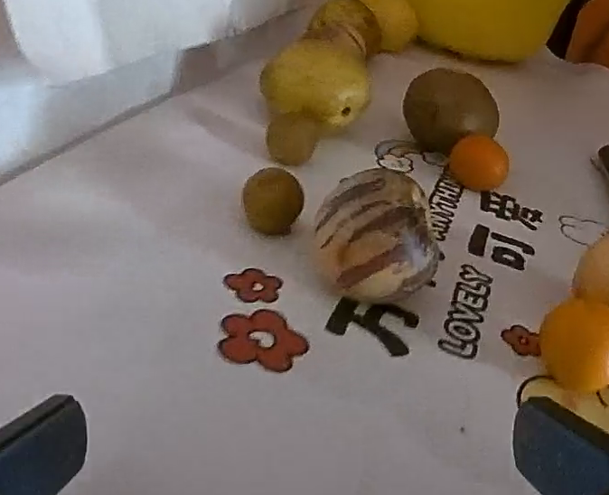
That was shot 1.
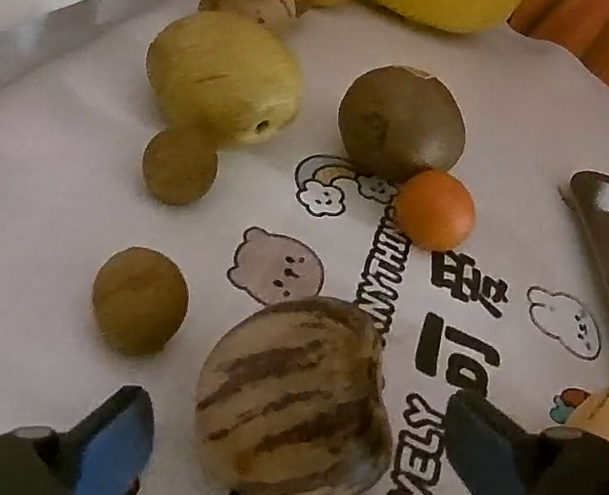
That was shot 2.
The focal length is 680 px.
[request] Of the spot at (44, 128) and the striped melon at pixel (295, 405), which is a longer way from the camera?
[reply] Probably the spot at (44, 128).
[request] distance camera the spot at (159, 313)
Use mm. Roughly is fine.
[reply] Roughly 175 mm from the viewpoint.
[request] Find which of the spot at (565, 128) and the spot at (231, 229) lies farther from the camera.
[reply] The spot at (565, 128).
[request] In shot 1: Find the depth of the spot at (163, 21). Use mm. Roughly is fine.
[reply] 328 mm, roughly.
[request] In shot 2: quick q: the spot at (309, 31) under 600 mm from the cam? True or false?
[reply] true
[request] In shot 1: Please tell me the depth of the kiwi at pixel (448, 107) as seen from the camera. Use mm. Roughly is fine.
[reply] The depth is 371 mm.
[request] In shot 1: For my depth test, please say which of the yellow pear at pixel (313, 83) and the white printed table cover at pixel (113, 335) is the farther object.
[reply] The yellow pear is deeper.
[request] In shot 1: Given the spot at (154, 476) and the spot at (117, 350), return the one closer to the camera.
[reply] Should be the spot at (154, 476).
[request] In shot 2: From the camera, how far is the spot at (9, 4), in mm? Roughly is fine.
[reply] Maybe 205 mm.
